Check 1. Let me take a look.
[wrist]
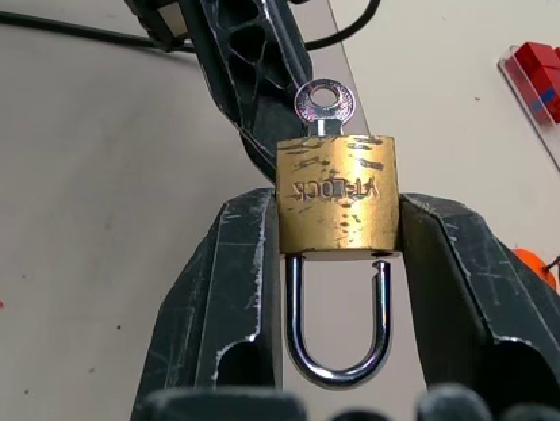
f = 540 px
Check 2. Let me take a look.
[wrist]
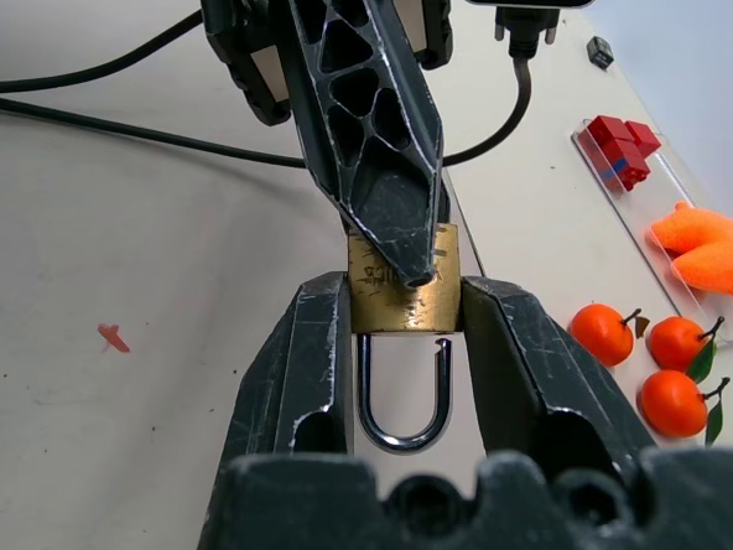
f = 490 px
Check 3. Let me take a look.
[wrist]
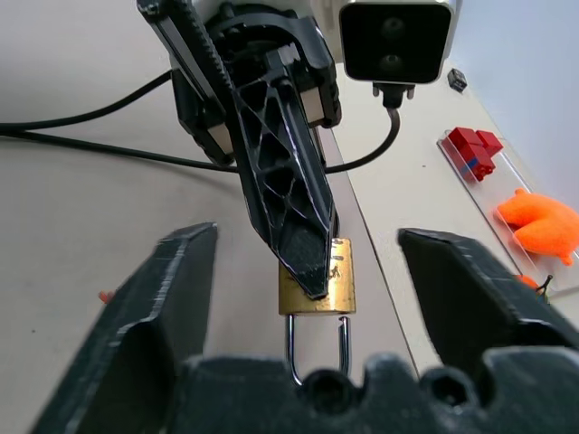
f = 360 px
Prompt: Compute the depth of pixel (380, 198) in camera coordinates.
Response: Roughly 37.1 centimetres.

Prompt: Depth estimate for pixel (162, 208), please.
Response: Maybe 25.4 centimetres.

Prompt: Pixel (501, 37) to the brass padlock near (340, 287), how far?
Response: They're about 72.7 centimetres apart.

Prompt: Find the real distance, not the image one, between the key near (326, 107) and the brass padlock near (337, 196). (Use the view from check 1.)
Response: The distance is about 2.3 centimetres.

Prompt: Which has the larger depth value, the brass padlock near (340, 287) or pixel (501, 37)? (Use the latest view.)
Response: Pixel (501, 37) is further.

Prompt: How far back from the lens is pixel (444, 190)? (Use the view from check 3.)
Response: It's 43.4 centimetres away.

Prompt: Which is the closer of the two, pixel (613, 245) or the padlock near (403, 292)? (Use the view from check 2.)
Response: The padlock near (403, 292).

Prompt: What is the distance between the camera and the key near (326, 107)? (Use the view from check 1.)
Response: It's about 11.5 centimetres away.

